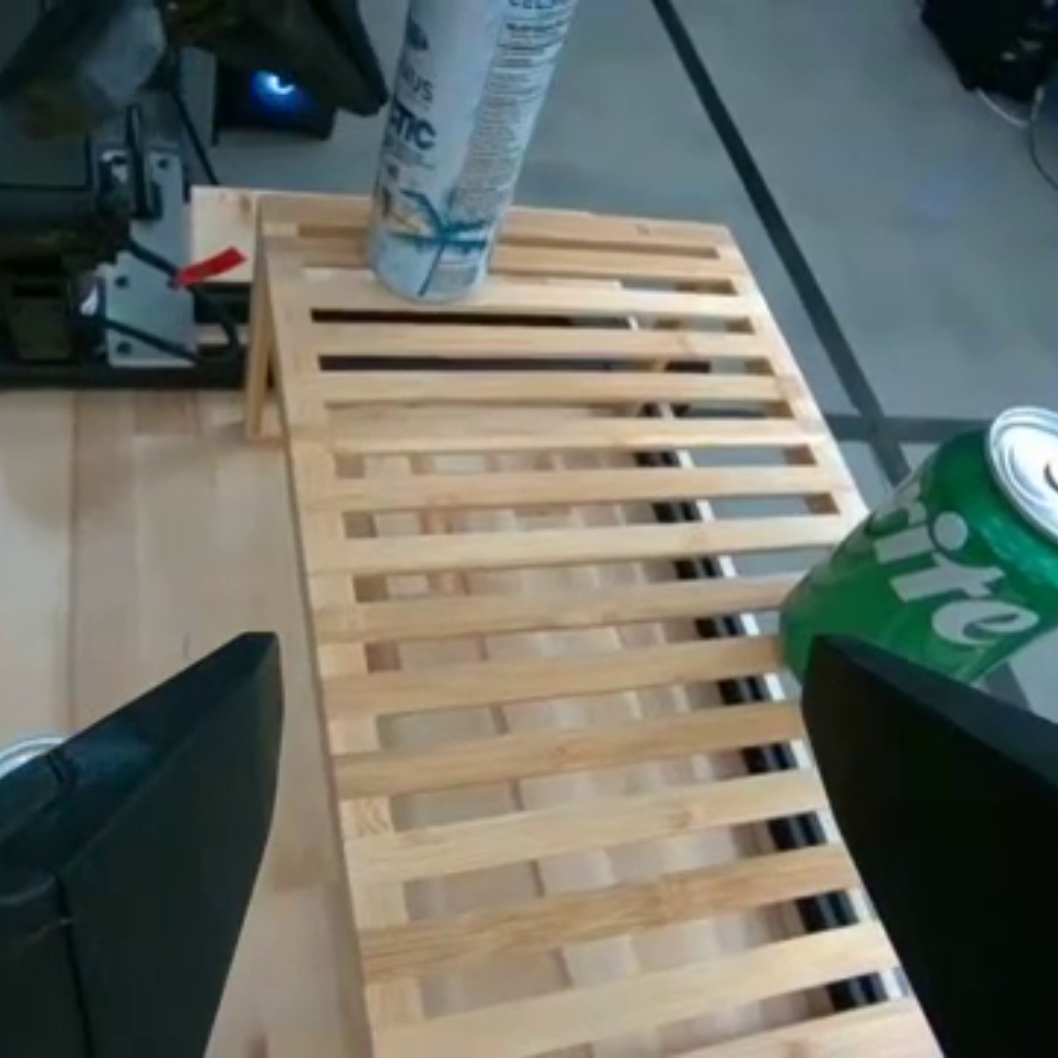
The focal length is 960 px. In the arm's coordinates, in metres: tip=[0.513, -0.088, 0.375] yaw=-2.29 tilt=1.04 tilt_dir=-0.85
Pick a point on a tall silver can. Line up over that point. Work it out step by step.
Tall silver can: pixel (480, 48)
Going straight down, the gripper lands at: (354, 1030)
Offset right in the image ≈ 0.003 m
Offset up in the image ≈ 0.280 m
Image right, in the arm's axes = (cos(yaw), sin(yaw)) = (cos(-2.29), sin(-2.29)) = (-0.659, -0.752)
Image up, in the arm's axes = (-sin(yaw), cos(yaw)) = (0.752, -0.659)
Move = offset right * image right + offset up * image up = 0.003 * (-0.659, -0.752) + 0.280 * (0.752, -0.659) = (0.209, -0.187) m
New position = tip + move = (0.513, -0.088) + (0.209, -0.187) = (0.722, -0.275) m
Distance to move = sqrt(0.209^2 + (-0.187)^2) = 0.280 m
Lined up before moving (within 0.02 m)? 0.280 >= 0.02, so no
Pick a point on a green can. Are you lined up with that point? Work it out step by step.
Green can: pixel (997, 545)
Going straight down, the gripper lands at: (354, 1030)
Offset right in the image ≈ 0.164 m
Offset up in the image ≈ 0.113 m
Image right, in the arm's axes = (cos(yaw), sin(yaw)) = (cos(-2.29), sin(-2.29)) = (-0.659, -0.752)
Image up, in the arm's axes = (-sin(yaw), cos(yaw)) = (0.752, -0.659)
Move = offset right * image right + offset up * image up = 0.164 * (-0.659, -0.752) + 0.113 * (0.752, -0.659) = (-0.023, -0.198) m
New position = tip + move = (0.513, -0.088) + (-0.023, -0.198) = (0.490, -0.286) m
Distance to move = sqrt((-0.023)^2 + (-0.198)^2) = 0.199 m
Lined up (within 0.02 m)? 0.199 >= 0.02, so no
